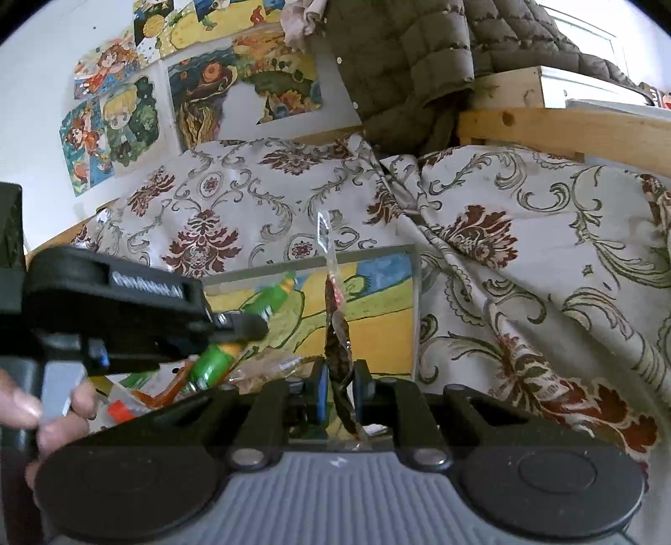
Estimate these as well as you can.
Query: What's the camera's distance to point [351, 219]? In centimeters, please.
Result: 52.5 cm
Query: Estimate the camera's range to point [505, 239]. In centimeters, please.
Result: 25.5 cm
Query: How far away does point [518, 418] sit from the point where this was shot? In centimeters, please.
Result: 6.5 cm
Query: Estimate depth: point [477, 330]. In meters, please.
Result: 0.239 m
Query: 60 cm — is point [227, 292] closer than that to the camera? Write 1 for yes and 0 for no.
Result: 1
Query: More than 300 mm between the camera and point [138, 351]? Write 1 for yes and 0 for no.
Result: 0
